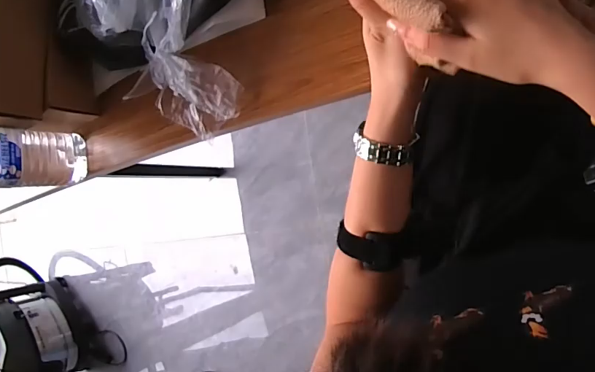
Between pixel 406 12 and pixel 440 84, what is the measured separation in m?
0.376

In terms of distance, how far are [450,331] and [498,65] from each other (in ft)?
0.555

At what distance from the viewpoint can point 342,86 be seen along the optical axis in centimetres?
38.6

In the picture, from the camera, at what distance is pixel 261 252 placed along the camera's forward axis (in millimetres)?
1310

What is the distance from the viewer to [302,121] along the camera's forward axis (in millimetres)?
1224

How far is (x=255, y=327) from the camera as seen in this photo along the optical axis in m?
1.340

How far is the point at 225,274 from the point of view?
4.430 ft

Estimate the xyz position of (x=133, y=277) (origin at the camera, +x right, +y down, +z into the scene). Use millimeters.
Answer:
(-622, 328, 1551)

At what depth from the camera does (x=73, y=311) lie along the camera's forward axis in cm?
177.6

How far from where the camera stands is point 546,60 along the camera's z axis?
9.64 inches

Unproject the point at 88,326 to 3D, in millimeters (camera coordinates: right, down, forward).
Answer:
(-939, 585, 1716)

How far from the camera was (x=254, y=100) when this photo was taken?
426 mm

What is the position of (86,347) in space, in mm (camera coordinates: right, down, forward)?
(-986, 693, 1737)

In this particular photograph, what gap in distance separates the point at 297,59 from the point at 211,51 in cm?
10.6

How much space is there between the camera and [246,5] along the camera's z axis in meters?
0.407
